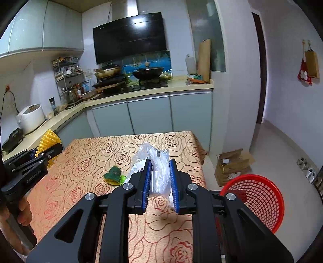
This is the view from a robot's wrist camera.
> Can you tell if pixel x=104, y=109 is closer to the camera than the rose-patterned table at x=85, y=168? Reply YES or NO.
NO
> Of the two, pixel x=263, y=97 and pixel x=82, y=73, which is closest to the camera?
pixel x=82, y=73
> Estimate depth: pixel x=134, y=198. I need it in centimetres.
6.9
